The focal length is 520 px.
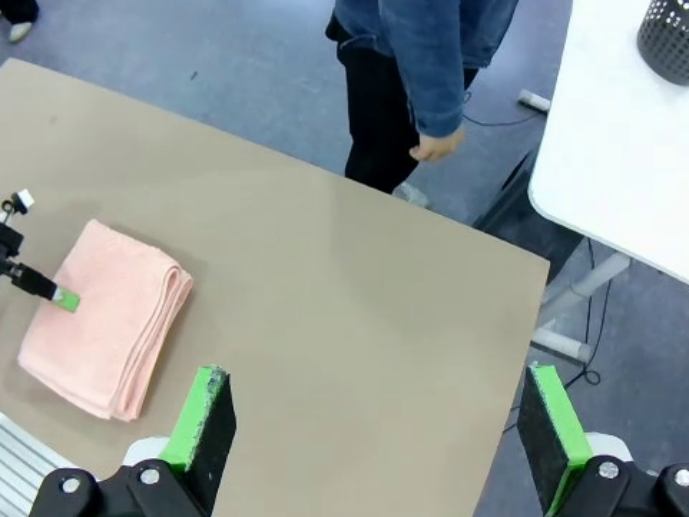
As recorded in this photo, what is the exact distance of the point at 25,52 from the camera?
6.786 feet

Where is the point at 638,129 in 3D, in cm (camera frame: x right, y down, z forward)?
(61.6, -26.9, 94.0)

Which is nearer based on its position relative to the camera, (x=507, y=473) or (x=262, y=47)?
(x=507, y=473)

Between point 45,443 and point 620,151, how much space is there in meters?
1.150

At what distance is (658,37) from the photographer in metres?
0.939

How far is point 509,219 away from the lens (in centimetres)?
160.0

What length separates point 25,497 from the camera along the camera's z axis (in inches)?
29.30

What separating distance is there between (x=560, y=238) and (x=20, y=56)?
99.36 inches

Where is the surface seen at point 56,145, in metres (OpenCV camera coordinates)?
(-0.540, -0.208, 0.848)

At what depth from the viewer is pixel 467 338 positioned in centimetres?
75.9

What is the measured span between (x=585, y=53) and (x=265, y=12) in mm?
1630

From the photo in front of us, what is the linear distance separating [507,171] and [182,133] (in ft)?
4.674

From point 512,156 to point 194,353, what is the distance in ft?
5.304

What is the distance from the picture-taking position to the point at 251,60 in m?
2.064

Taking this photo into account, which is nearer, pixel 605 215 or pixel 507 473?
pixel 605 215

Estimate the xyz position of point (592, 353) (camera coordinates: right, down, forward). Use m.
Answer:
(0.867, 0.336, 1.651)

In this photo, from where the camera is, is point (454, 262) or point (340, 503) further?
point (454, 262)

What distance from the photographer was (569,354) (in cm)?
162.8

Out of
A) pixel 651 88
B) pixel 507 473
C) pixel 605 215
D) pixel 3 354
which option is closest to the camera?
pixel 3 354

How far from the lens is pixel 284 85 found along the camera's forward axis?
201.7 cm

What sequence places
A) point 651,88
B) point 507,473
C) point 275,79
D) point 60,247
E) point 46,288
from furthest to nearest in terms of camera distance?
point 275,79 → point 507,473 → point 651,88 → point 60,247 → point 46,288

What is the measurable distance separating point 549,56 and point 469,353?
1974 millimetres

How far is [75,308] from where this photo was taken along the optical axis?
2.253 ft
